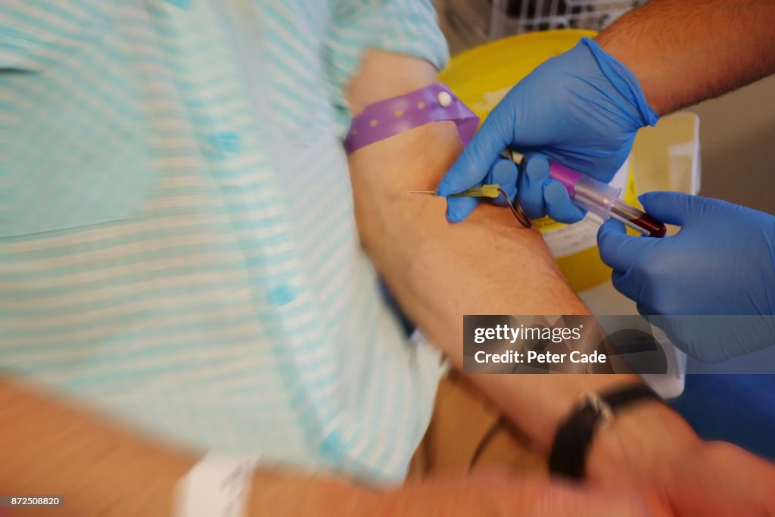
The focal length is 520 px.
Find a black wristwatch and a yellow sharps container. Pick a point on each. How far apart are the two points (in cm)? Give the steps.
Black wristwatch: at (588, 425), depth ≈ 31.4 cm
Yellow sharps container: at (490, 88), depth ≈ 48.8 cm
Gap across the image ≈ 26.0 cm
Depth gap = 48.8 − 31.4 = 17.4 cm
Total distance = √(gap across the image² + depth gap²) = √(26.0² + 17.4²) = 31.3 cm
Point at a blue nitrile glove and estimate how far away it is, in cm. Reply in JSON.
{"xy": [558, 126], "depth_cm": 37.1}
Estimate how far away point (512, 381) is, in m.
0.338
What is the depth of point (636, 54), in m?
0.363
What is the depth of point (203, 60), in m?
0.271
